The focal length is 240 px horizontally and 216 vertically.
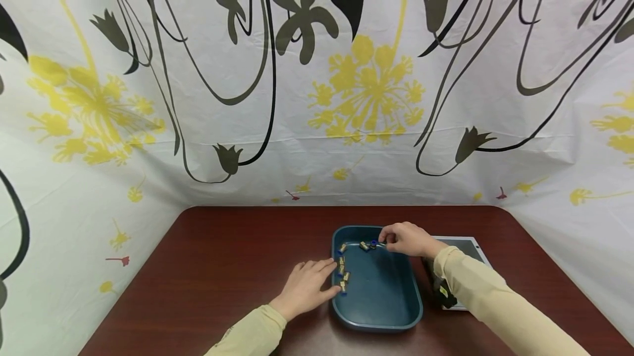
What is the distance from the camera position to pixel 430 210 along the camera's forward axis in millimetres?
736

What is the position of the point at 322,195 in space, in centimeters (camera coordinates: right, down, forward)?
(3.2, 5.8, 69.2)

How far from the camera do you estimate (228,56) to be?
16.83 inches

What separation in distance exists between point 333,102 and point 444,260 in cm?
38.1

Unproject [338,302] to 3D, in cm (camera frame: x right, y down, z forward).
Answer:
(5.5, 29.1, 49.4)

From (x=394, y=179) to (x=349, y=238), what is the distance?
0.704 ft

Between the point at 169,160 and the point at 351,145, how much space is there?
0.459 metres

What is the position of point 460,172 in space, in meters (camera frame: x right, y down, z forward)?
(0.399, -0.015, 0.633)

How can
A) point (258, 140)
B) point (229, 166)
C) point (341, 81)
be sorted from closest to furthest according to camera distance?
point (341, 81) → point (258, 140) → point (229, 166)

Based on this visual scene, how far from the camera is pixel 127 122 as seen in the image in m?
0.529

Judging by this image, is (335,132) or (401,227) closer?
(401,227)

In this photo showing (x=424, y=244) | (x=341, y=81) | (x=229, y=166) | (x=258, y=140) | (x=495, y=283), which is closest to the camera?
(x=495, y=283)

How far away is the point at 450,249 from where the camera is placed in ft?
1.277

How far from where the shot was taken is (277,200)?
2.391ft

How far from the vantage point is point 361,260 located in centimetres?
57.8

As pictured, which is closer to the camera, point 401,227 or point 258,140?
point 401,227

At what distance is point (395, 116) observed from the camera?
0.511 m

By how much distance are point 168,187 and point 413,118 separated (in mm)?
663

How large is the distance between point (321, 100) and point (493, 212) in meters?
0.650

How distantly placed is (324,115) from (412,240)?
1.079 feet

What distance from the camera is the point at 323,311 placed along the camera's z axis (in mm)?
480

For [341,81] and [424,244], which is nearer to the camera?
[424,244]

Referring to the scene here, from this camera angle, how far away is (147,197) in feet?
2.003
